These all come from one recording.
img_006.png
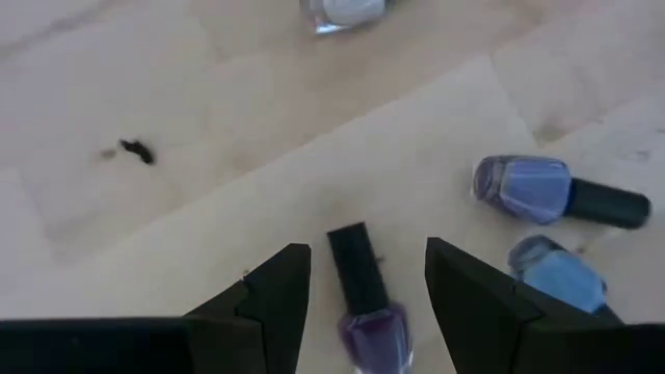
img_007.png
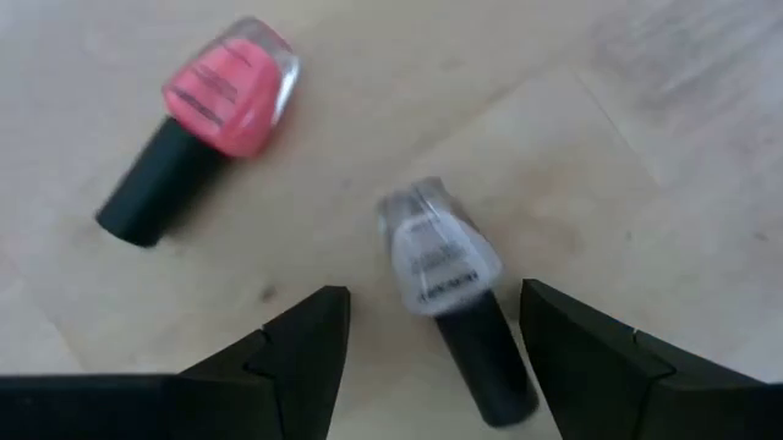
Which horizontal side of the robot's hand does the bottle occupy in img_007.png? left
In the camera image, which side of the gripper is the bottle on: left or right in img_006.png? right
